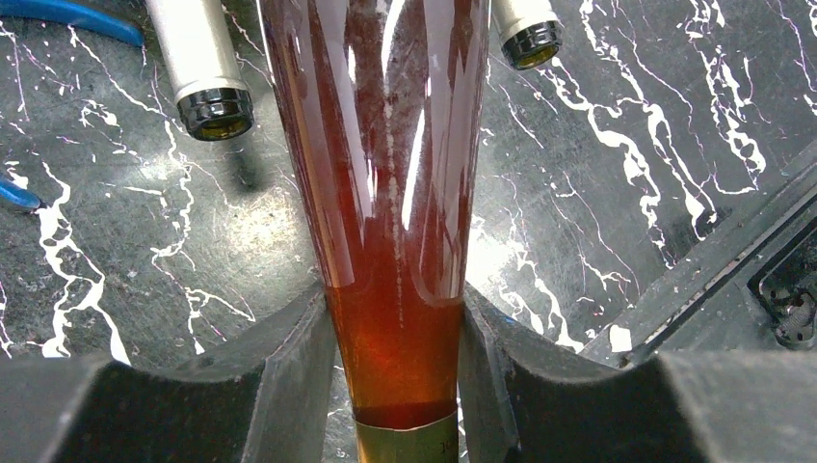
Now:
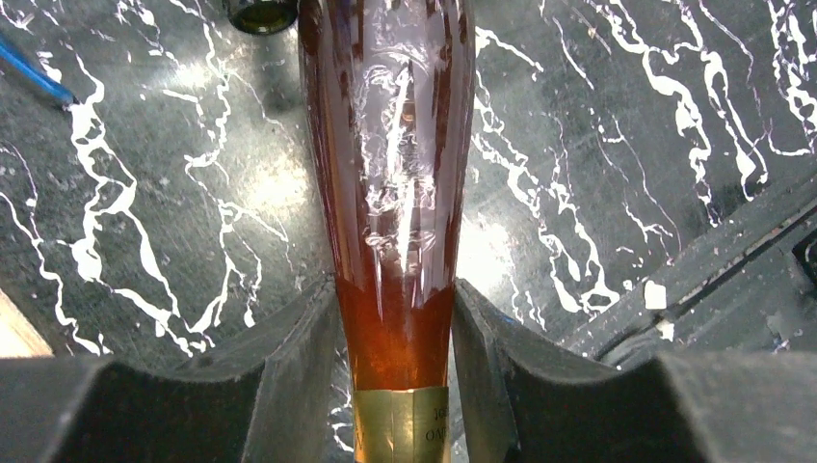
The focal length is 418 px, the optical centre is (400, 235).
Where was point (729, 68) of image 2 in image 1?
[670, 118]
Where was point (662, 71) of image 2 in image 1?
[607, 126]
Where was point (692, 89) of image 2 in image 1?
[637, 139]
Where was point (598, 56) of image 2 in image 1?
[545, 117]
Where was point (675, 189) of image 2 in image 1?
[629, 236]
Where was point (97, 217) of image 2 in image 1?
[67, 314]
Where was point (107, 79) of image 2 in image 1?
[72, 181]
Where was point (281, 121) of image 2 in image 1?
[243, 205]
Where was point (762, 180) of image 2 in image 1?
[712, 220]
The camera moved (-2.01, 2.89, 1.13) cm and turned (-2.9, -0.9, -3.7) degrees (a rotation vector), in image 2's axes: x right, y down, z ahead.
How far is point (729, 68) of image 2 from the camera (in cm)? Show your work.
Match in image 1: (670, 118)
Lens distortion: small
Corrected for the turn = (670, 118) rotated by (2.9, 0.9, 3.7) degrees = (691, 112)
Parallax in y = 112 - 68 = 44 px
Pixels from centre = 112 - 235 = -123 px
Depth = (focal length * move down - pixels from centre * move ahead) / parallax = (418 * 2.89 - (-123) * 1.13) / 44 = (1208.02 - (-138.99)) / 44 = 1347.01 / 44 = 30.6 cm
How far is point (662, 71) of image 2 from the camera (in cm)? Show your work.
Match in image 1: (607, 126)
Lens distortion: small
Corrected for the turn = (607, 126) rotated by (2.9, 0.9, 3.7) degrees = (626, 116)
Parallax in y = 116 - 71 = 45 px
Pixels from centre = 116 - 235 = -119 px
Depth = (focal length * move down - pixels from centre * move ahead) / parallax = (418 * 2.89 - (-119) * 1.13) / 45 = (1208.02 - (-134.47)) / 45 = 1342.49 / 45 = 29.8 cm
